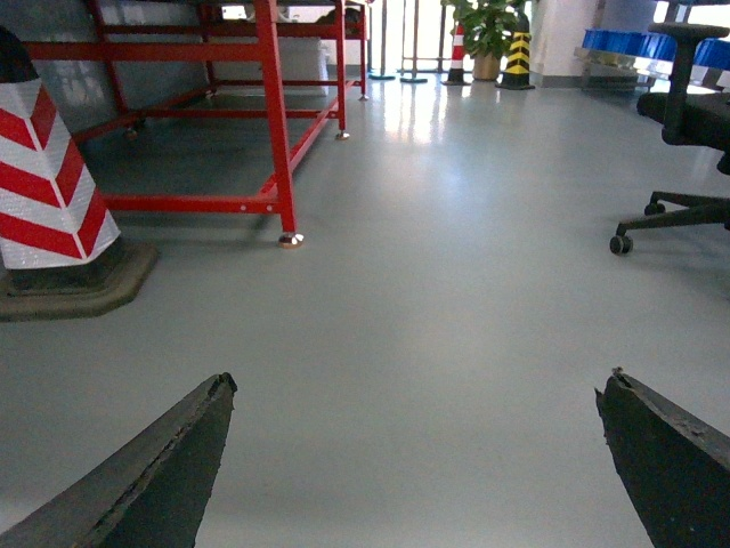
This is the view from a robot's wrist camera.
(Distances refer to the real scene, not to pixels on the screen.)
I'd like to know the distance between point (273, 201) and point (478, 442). The distance is about 0.927 metres.
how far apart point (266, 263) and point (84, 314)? Just about 0.477 metres.
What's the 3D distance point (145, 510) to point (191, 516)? About 0.015 metres apart.
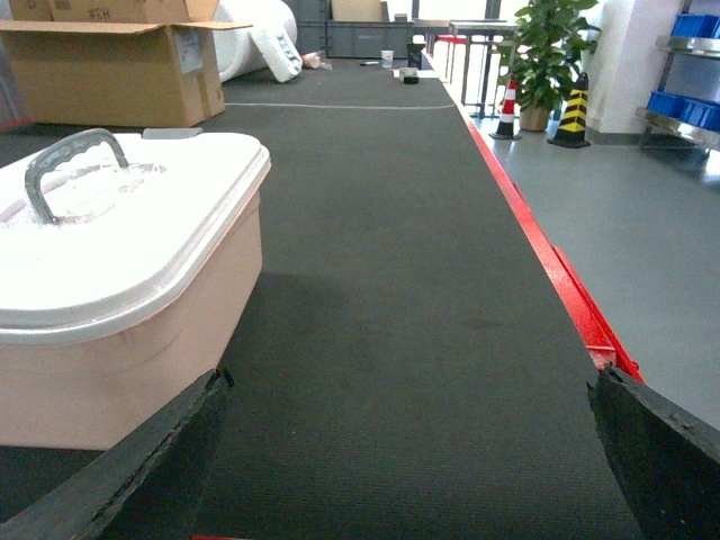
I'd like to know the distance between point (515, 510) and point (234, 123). The distance is about 1.250 metres.
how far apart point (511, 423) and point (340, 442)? Just about 0.140 metres.
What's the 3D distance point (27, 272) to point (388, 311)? About 0.328 metres apart.
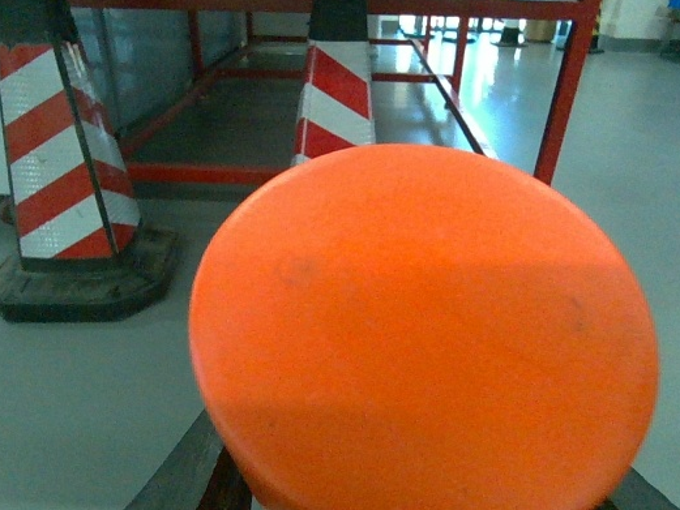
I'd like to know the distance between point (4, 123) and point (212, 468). The distance is about 1.074 metres.
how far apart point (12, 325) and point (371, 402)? Just about 1.159 metres.
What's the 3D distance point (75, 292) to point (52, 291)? About 0.044 metres apart.
